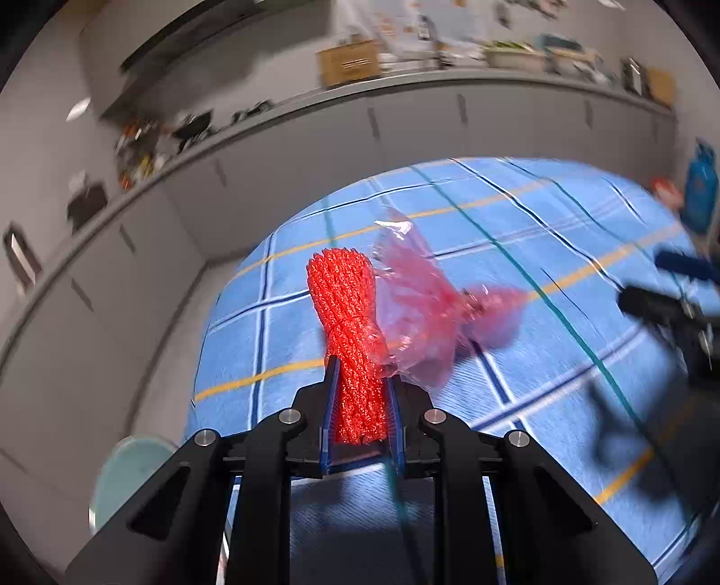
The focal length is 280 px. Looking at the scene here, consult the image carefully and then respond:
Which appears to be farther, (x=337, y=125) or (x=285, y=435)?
(x=337, y=125)

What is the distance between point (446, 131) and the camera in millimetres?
1118

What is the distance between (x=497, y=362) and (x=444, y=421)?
0.11 m

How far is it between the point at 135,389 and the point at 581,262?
1.54 m

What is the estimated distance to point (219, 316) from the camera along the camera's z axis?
0.27 metres

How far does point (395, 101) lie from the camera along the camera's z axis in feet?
3.37

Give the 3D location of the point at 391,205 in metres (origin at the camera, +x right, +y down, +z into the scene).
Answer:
(0.039, -0.116, 0.343)

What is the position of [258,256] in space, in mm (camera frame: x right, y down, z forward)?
(-126, -49, 324)

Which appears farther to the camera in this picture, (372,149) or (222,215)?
(222,215)

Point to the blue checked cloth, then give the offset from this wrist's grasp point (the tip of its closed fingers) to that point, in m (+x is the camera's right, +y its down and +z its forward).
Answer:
(540,251), offset (0.176, -0.078, 0.098)

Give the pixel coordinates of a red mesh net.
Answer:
[348,324]

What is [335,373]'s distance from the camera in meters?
0.11

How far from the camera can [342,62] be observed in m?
1.20

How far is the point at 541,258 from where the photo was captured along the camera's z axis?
222 millimetres

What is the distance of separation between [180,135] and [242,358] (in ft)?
5.62

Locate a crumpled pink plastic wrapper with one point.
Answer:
(418,310)

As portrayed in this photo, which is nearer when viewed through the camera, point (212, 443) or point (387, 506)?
point (212, 443)

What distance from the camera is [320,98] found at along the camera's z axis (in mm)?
1008

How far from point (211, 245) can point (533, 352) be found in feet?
5.91

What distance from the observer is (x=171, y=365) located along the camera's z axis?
1117 millimetres
